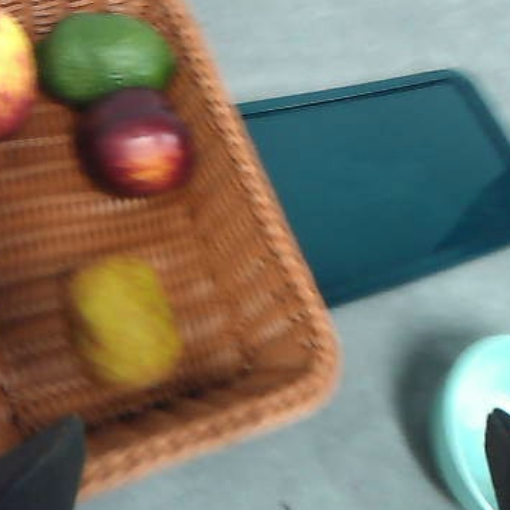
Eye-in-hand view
### How wide must the gripper open to fit around the golden-brown fruit at (122, 321)? (in cm)
4.9 cm

### Estimate the distance between the camera and the golden-brown fruit at (122, 321). (in cm)
32.0 cm

